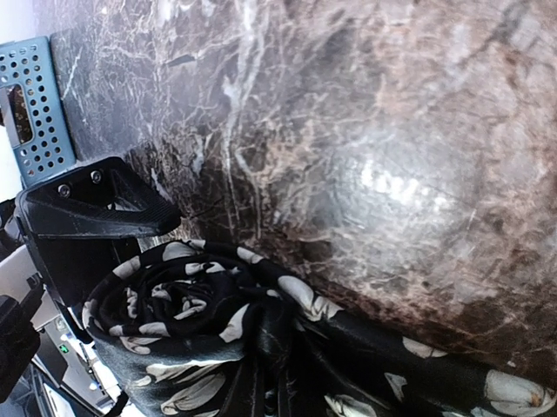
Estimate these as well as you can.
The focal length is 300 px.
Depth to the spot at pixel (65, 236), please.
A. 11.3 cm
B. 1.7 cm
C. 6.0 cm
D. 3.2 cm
A
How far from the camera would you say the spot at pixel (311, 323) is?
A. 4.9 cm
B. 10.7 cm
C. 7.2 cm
C
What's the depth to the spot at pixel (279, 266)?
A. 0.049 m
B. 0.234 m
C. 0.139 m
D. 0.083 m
D
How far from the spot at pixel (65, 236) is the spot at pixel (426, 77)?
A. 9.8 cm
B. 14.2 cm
B
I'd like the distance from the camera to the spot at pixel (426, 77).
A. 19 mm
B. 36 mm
B
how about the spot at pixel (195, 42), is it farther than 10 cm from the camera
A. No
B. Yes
A
